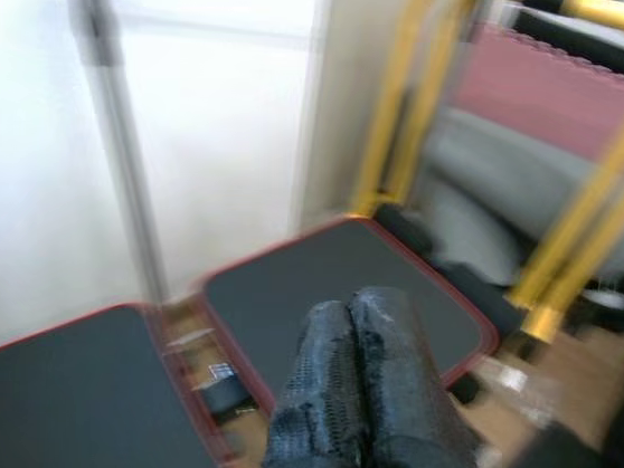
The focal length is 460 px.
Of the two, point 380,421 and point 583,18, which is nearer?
point 380,421

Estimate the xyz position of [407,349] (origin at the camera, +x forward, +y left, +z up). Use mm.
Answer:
(73, -16, -19)

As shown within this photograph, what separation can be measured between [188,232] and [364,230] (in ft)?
1.200

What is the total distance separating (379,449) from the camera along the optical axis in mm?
63

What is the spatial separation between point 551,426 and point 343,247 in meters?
0.608

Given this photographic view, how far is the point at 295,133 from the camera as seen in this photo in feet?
3.293

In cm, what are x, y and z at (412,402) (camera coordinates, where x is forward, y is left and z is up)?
(6.5, -1.5, -2.4)

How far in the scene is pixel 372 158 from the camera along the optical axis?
1148 millimetres

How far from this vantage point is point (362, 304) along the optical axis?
3.48 inches

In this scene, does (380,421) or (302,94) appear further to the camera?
(302,94)

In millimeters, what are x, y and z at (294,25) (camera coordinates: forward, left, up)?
(851, 32, 389)

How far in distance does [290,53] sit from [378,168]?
405 millimetres

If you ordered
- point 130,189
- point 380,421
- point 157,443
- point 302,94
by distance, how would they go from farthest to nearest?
point 302,94 > point 130,189 > point 157,443 > point 380,421

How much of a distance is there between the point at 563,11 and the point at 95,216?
35.21 inches

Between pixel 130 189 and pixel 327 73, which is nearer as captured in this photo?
pixel 130 189

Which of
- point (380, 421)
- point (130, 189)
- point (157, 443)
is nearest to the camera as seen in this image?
point (380, 421)

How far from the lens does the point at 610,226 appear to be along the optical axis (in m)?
0.924

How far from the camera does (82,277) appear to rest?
0.861 metres

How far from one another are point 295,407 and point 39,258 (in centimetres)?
85.9

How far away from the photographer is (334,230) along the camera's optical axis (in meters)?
0.878

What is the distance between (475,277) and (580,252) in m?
0.339

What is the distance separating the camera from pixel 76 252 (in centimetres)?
82.7

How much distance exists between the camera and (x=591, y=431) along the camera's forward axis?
0.949 metres
